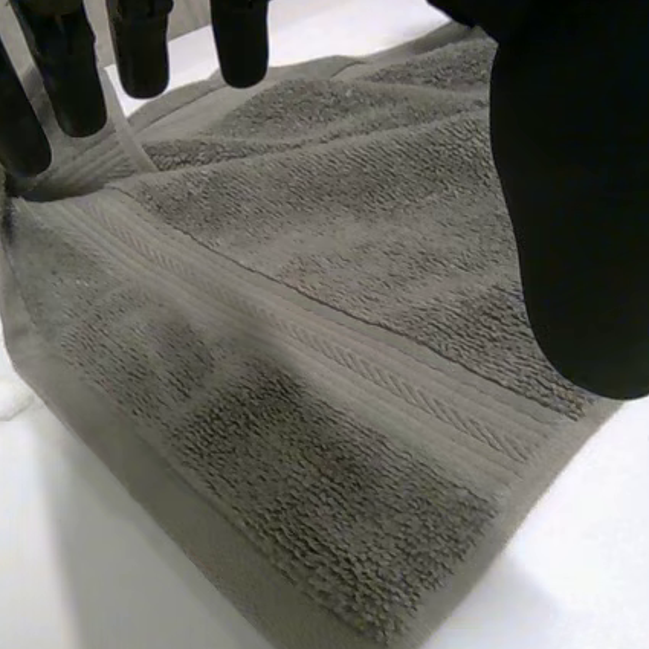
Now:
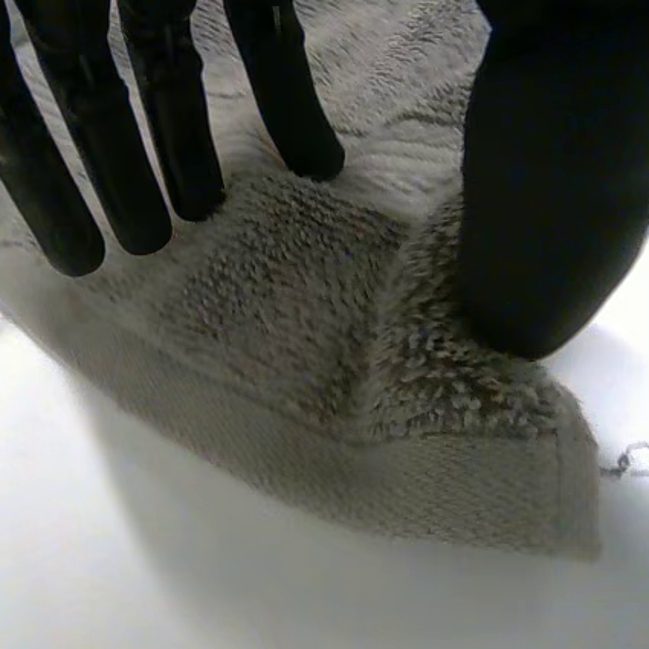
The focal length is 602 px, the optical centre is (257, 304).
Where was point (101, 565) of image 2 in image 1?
[66, 597]
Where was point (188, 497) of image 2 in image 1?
[131, 563]
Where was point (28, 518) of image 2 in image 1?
[24, 555]
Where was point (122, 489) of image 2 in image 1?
[90, 549]
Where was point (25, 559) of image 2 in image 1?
[17, 583]
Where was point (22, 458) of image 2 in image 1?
[27, 512]
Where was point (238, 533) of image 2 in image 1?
[156, 594]
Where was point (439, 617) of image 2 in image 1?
out of view
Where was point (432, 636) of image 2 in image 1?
out of view
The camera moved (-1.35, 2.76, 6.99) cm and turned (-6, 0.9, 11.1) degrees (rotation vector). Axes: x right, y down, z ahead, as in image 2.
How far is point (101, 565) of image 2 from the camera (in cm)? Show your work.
Match in image 1: (66, 597)
Lens distortion: small
With the camera's turn undone = (66, 597) rotated by (6, -0.9, -11.1) degrees = (116, 554)
Disparity in x = 116 − 101 = 15 px
Pixels from centre = 116 − 257 = -141 px
Depth = (focal length × move right − pixels from centre × move ahead) / disparity = (602 × (-1.35) − (-141) × 6.99) / 15 = (-812.7 − (-985.59)) / 15 = 172.89 / 15 = 11.5 cm
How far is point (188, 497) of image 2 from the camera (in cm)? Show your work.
Match in image 1: (131, 563)
Lens distortion: small
With the camera's turn undone = (131, 563) rotated by (6, -0.9, -11.1) degrees = (171, 511)
Disparity in x = 171 − 188 = -17 px
Pixels from centre = 171 − 257 = -86 px
Depth = (focal length × move right − pixels from centre × move ahead) / disparity = (602 × (-1.35) − (-86) × 6.99) / (-17) = (-812.7 − (-601.14)) / (-17) = -211.56 / (-17) = 12.4 cm
